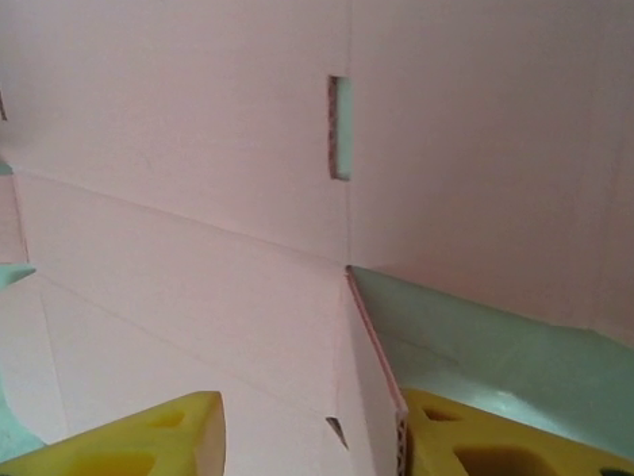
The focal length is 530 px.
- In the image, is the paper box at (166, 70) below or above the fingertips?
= above
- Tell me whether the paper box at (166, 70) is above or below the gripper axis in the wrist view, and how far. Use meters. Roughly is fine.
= 0.05 up
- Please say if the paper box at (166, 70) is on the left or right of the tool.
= left
